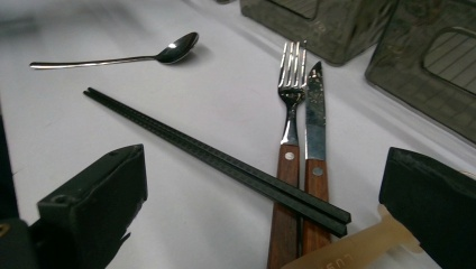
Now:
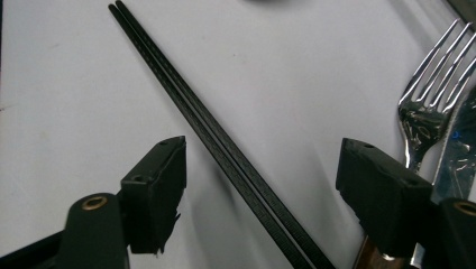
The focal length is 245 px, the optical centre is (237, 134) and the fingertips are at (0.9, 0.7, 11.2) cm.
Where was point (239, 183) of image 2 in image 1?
[209, 158]
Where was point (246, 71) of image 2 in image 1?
[184, 101]
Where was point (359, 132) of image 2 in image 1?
[259, 111]
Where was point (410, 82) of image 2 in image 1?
[280, 78]
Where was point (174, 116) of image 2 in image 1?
[145, 138]
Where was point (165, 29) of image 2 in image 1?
[125, 94]
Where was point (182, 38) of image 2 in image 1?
[138, 96]
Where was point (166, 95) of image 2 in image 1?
[137, 127]
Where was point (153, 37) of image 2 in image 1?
[119, 100]
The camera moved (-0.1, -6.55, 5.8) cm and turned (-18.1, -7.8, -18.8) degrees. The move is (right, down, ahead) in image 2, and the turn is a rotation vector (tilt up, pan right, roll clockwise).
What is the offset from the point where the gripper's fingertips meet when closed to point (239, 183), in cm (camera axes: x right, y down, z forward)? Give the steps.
Match in image 1: (209, 158)
Lens distortion: small
With the camera's turn undone = (209, 158) rotated by (18.1, 7.8, 18.8) degrees = (248, 76)
Parallax in y = 76 - 183 = -107 px
Pixels from centre = 76 - 134 = -58 px
Depth = (focal length * move down - pixels from centre * move ahead) / parallax = (245 * (-6.55) - (-58) * 5.8) / (-107) = (-1604.75 - (-336.4)) / (-107) = -1268.35 / (-107) = 11.9 cm
Right of the camera = (x - centre x) * depth / focal length = (239 - 237) * 11.9 / 245 = 0.1 cm
Down from the camera = (y - centre y) * depth / focal length = (183 - 134) * 11.9 / 245 = 2.4 cm
Offset = (right, down, depth) - fingertips = (0.1, 2.4, 11.9) - (0.9, 0.7, 11.2) = (-0.8, 1.7, 0.7) cm
Between the fingers? maybe
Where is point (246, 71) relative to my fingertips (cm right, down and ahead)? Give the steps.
Match in image 1: (184, 101)
Lens distortion: small
With the camera's turn undone = (184, 101) rotated by (18.1, 7.8, 18.8) degrees = (242, 7)
Parallax in y = 7 - 71 = -64 px
Pixels from centre = 7 - 134 = -127 px
Depth = (focal length * move down - pixels from centre * move ahead) / parallax = (245 * (-6.55) - (-127) * 5.8) / (-64) = (-1604.75 - (-736.6)) / (-64) = -868.15 / (-64) = 13.6 cm
Right of the camera = (x - centre x) * depth / focal length = (246 - 237) * 13.6 / 245 = 0.5 cm
Down from the camera = (y - centre y) * depth / focal length = (71 - 134) * 13.6 / 245 = -3.5 cm
Offset = (right, down, depth) - fingertips = (0.5, -3.5, 13.6) - (0.9, 0.7, 11.2) = (-0.4, -4.2, 2.4) cm
Between the fingers? no
